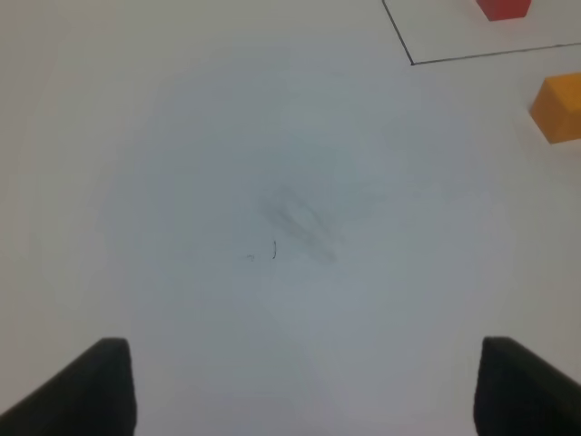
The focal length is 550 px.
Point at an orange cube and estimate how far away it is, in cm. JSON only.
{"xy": [558, 107], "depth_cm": 44.7}
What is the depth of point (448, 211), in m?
0.431
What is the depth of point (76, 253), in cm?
40.4
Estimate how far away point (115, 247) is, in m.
0.408
